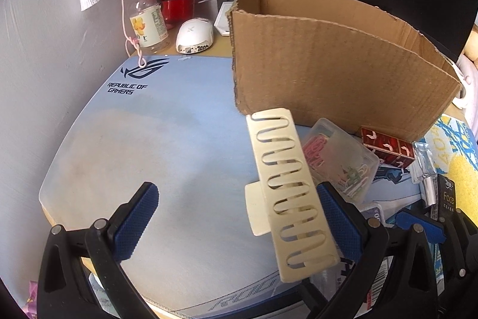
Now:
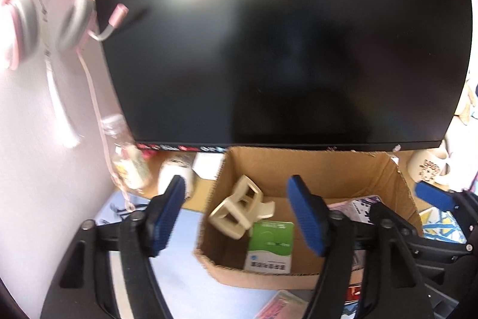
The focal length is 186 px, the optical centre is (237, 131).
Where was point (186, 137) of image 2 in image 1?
out of view
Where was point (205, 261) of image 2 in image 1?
[240, 15]
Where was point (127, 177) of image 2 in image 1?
[144, 32]
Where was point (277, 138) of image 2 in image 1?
out of view
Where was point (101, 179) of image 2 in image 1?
[113, 51]
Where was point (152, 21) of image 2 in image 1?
out of view
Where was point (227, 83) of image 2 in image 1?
out of view
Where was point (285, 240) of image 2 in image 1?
hidden
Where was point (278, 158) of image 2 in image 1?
out of view
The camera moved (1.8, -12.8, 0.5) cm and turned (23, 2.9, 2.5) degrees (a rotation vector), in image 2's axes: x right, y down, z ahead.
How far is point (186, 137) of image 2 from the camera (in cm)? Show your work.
In image 1: out of view, so can't triangulate
Depth ≈ 25.2 cm
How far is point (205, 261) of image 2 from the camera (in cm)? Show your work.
In image 1: (240, 15)
Lens distortion: too large to triangulate
Depth ≈ 11.7 cm
